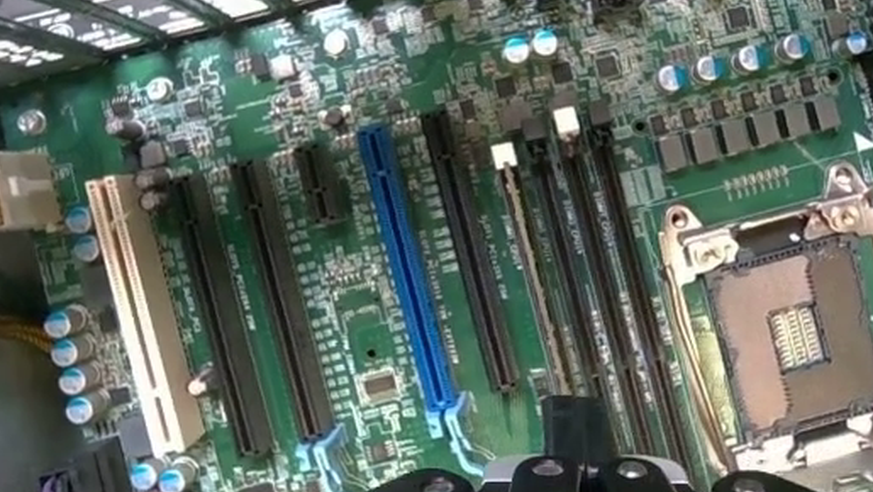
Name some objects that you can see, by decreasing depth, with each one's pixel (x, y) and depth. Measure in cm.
1. black PCIe slot: [526, 234], 21.3 cm
2. black PCIe slot: [653, 350], 21.2 cm
3. black PCIe slot: [583, 341], 21.2 cm
4. black PCIe slot: [589, 221], 21.1 cm
5. blue PCIe slot: [409, 275], 20.8 cm
6. black PCIe slot: [219, 306], 20.7 cm
7. black PCIe slot: [470, 243], 20.6 cm
8. black RAM slot: [322, 189], 20.6 cm
9. black RAM slot: [292, 331], 20.5 cm
10. white PCI slot: [144, 307], 19.8 cm
11. white plastic connector: [565, 121], 19.8 cm
12. white plastic connector: [504, 156], 19.7 cm

